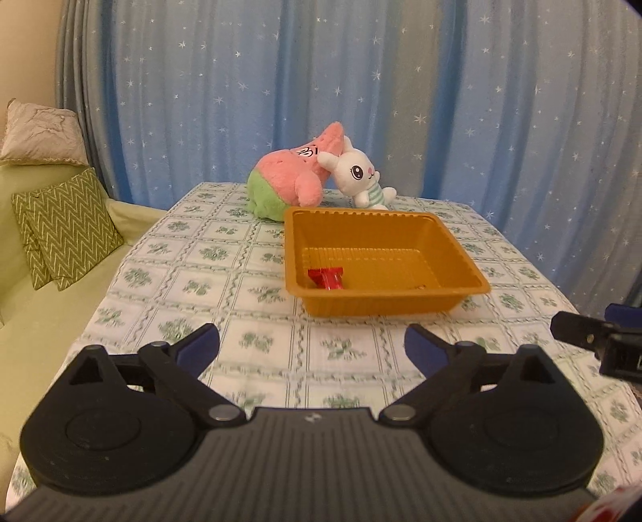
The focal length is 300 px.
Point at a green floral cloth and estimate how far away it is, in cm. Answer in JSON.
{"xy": [225, 281], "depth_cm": 41.8}
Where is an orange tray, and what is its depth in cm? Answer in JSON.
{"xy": [462, 257], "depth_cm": 40.8}
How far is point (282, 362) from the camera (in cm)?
30.9
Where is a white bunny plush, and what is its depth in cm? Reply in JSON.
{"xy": [359, 177], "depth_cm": 57.4}
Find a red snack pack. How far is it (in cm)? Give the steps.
Position in the image: (327, 277)
Edge pixels: (311, 279), (341, 278)
Size in pixels = sqrt((341 - 311)^2 + (279 - 278)^2) = 30 px
Real size: about 4.2 cm
Depth = focal length * real size / size in pixels = 300 * 4.2 / 30 = 42.0 cm
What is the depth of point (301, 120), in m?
0.870
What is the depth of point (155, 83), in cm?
89.5
